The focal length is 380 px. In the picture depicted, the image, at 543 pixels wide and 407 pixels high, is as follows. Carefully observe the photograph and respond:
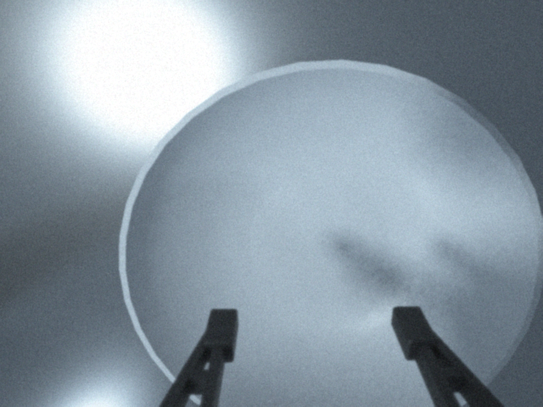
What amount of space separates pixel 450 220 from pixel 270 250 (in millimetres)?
98

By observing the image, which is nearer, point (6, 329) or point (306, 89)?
point (306, 89)

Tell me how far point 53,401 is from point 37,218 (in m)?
0.138

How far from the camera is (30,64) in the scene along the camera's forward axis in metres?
0.203

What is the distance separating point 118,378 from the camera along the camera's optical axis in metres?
0.258

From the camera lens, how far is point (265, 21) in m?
0.189

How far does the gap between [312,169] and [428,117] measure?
64mm

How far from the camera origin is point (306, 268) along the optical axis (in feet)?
0.725

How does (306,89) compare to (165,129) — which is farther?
(165,129)

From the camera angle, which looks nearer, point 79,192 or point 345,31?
point 345,31

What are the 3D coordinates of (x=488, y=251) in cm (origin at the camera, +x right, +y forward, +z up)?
(10.6, 18.3, -2.3)

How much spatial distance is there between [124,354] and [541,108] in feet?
0.941

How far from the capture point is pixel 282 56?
0.193 metres

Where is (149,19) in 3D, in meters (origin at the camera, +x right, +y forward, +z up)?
(-0.062, 0.193, 0.095)

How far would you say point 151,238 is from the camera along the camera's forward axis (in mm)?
186

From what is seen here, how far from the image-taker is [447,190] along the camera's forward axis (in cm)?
18.7

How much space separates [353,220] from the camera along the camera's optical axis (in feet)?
0.693

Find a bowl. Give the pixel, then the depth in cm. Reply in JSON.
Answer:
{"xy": [332, 235], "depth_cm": 21.4}
